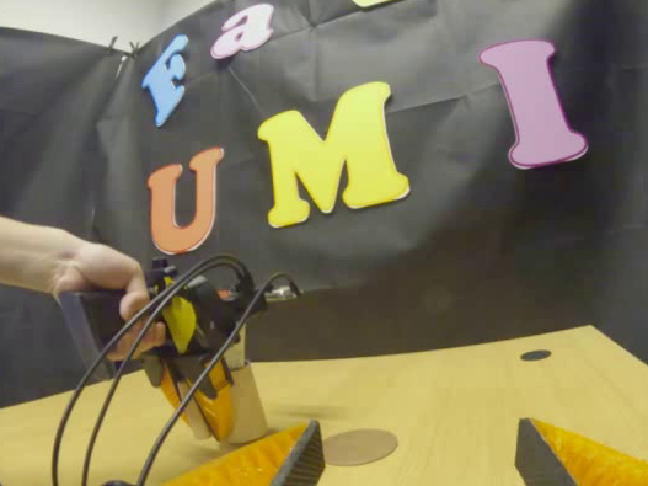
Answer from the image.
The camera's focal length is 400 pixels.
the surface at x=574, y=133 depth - 58.4 cm
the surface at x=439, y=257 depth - 73.8 cm
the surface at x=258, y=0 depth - 111.3 cm
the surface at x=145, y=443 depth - 46.2 cm
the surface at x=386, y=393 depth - 55.9 cm
